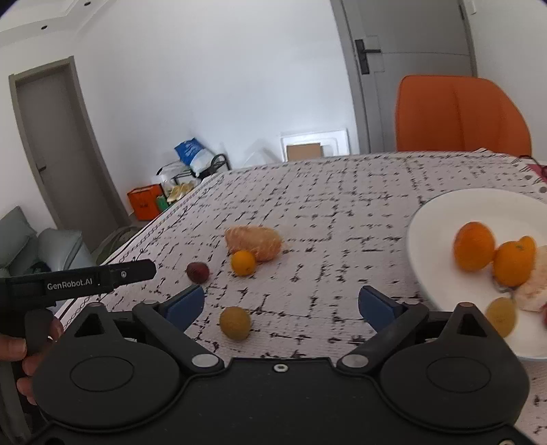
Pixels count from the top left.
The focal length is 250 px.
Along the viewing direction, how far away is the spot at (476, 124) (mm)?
Its depth is about 550 millimeters.

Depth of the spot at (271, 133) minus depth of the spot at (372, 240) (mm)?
1494 millimeters, approximately.

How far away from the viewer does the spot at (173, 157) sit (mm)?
About 2103 millimeters.

